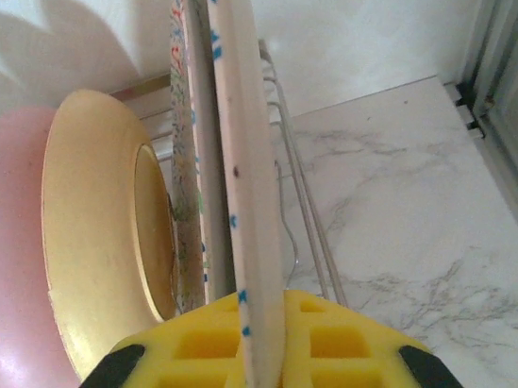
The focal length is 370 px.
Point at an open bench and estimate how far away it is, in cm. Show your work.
Pixel: (411, 199)
Edge pixels: (348, 300), (510, 210)
Size in pixels = sqrt((510 - 348)^2 + (300 - 210)^2) = 185 px
Physical size: about 15.2 cm
Distance = focal length * physical size / size in pixels = 370 * 15.2 / 185 = 30.4 cm
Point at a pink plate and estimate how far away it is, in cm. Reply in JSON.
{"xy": [2, 246], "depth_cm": 16.4}
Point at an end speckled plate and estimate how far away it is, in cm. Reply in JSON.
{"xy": [242, 171], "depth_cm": 5.5}
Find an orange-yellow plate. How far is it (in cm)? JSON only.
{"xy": [101, 218], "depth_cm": 17.3}
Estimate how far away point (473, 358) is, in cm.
26.2
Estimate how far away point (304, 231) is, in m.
0.34
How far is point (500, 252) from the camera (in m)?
0.29
